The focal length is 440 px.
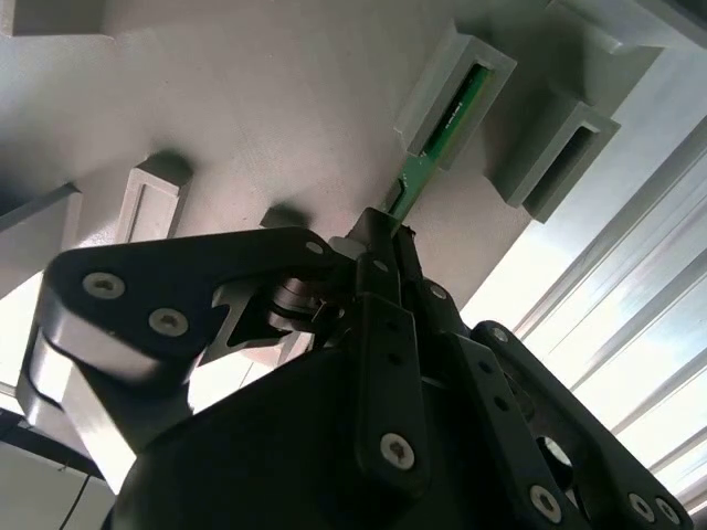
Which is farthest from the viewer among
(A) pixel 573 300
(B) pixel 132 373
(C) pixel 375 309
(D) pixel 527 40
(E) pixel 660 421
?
(E) pixel 660 421

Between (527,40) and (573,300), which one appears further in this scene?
(573,300)

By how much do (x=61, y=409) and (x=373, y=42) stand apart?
12.7 cm

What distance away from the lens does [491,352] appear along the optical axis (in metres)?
0.10

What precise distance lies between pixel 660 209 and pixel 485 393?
0.421 feet

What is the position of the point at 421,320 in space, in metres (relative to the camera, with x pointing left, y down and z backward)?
(-0.019, 0.016, -0.118)

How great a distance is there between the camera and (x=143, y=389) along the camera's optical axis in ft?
0.23

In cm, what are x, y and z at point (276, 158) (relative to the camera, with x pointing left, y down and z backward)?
(2.7, -3.7, -15.6)

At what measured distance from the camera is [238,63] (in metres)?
0.14

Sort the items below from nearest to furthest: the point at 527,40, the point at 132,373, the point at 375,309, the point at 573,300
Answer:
the point at 132,373
the point at 375,309
the point at 527,40
the point at 573,300

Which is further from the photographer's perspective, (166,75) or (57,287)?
(166,75)

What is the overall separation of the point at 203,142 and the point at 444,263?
10.1 centimetres

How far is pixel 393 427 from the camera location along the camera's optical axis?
6.8 centimetres

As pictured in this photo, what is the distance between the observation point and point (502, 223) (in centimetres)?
16.3

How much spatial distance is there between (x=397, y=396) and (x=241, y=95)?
11.5 centimetres

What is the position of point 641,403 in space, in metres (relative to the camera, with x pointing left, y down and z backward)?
(-0.142, 0.070, -0.213)

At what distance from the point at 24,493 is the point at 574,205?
1.64 meters

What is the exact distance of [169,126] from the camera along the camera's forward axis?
15.3cm

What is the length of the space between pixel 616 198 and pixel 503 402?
0.12m

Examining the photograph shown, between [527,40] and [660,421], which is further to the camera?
[660,421]

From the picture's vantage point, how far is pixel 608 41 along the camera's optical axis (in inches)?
5.14

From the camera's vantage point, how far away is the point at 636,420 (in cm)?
21.8

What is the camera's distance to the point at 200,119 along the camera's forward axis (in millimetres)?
151
